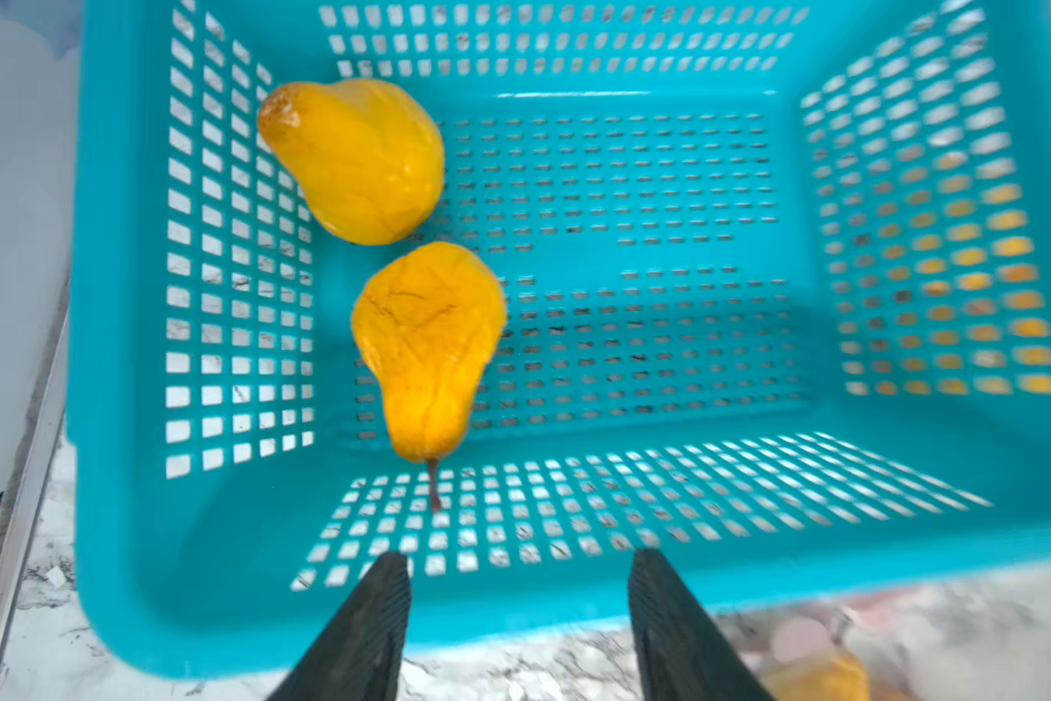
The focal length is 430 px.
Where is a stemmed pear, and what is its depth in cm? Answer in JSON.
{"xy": [431, 335], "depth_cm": 17.7}
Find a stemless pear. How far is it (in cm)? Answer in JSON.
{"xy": [358, 164], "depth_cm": 17.7}
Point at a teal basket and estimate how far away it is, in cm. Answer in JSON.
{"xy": [111, 335], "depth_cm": 12.2}
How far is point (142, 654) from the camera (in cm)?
11.7
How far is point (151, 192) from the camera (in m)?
0.13
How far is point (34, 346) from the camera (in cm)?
22.0
